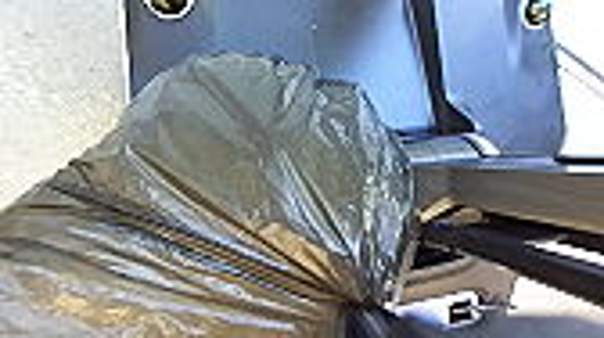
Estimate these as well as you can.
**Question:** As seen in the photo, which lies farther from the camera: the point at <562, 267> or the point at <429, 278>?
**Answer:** point at <429, 278>

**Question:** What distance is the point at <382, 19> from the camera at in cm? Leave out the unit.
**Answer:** 50.5

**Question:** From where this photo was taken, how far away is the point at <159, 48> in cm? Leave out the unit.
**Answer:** 38.0

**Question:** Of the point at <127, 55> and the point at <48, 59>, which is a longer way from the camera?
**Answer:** point at <48, 59>

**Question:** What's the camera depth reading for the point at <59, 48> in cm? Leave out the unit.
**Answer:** 60.9

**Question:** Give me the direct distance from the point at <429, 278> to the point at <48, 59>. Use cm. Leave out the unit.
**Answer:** 75.3

